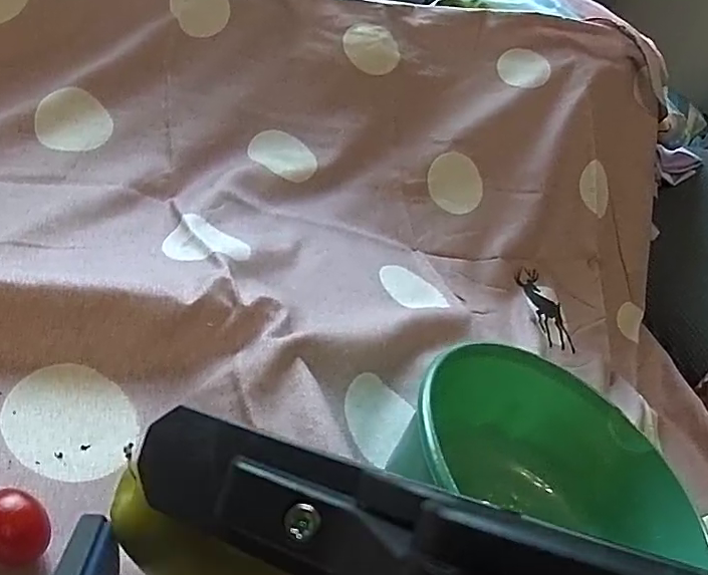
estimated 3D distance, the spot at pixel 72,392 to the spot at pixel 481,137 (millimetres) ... 541
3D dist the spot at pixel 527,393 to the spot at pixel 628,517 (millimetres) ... 104
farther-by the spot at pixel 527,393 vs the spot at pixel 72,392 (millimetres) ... 93
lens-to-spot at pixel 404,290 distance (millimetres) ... 522
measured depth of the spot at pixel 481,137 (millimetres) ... 678
